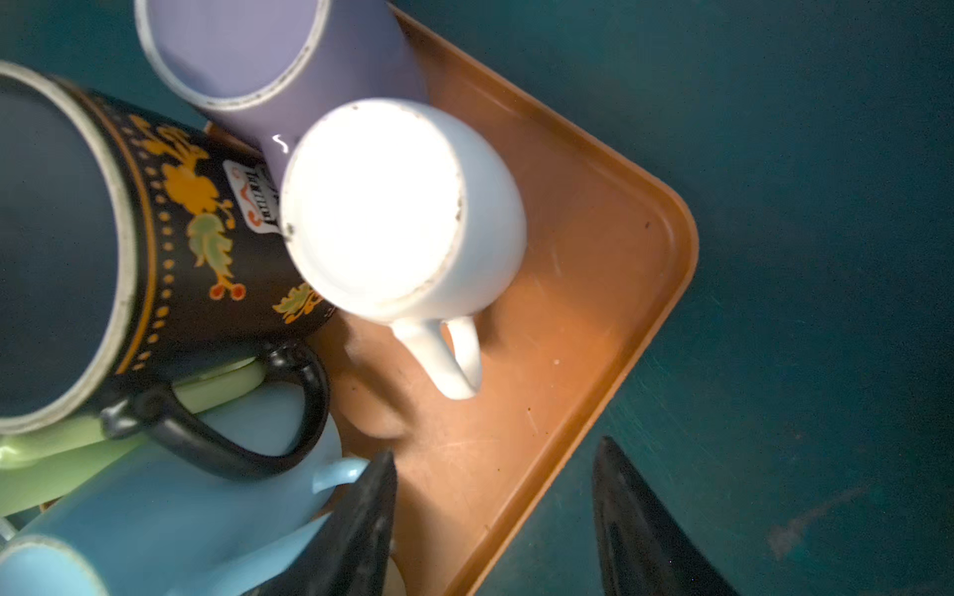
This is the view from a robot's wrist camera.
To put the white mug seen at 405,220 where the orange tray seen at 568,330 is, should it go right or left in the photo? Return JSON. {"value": "right"}
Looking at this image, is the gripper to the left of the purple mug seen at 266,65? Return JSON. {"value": false}
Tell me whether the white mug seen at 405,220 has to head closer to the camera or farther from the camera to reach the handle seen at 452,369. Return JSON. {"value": "farther"}
